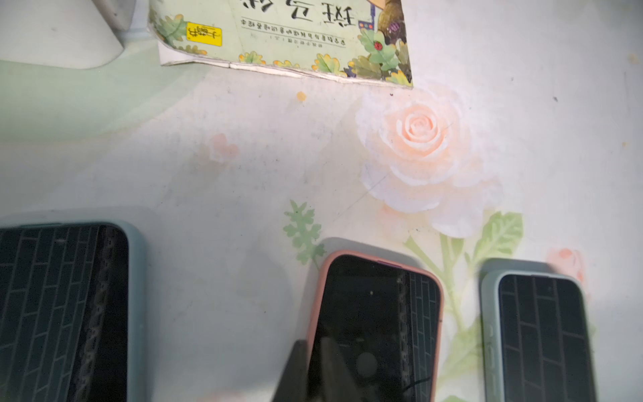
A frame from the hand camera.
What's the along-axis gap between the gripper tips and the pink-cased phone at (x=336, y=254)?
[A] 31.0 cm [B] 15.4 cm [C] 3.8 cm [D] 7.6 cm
[C]

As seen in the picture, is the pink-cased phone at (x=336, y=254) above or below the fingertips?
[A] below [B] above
[B]

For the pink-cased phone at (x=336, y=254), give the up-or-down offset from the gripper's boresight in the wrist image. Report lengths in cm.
Up 1.5 cm

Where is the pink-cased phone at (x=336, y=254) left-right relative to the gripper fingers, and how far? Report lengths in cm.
Right 1.2 cm

